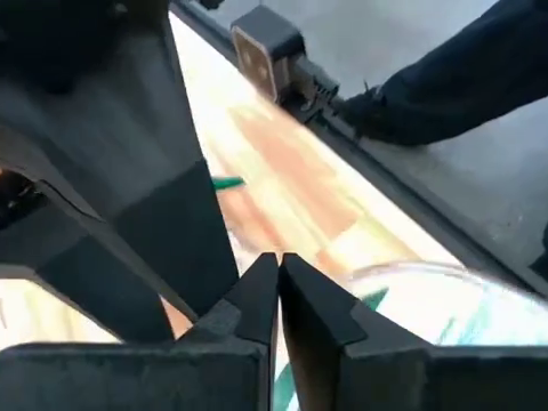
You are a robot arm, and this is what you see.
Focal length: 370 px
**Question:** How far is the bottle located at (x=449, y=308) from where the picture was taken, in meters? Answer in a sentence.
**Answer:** Measured from the camera, the bottle located at (x=449, y=308) is 0.184 m away.

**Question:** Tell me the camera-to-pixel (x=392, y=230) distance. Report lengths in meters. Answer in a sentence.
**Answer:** The z-distance from the camera to pixel (x=392, y=230) is 0.212 m.

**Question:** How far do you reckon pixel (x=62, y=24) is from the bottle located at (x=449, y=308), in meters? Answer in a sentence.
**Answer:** The Euclidean distance from pixel (x=62, y=24) to the bottle located at (x=449, y=308) measures 0.191 m.

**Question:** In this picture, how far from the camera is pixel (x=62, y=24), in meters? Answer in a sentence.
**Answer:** Measured from the camera, pixel (x=62, y=24) is 0.068 m away.

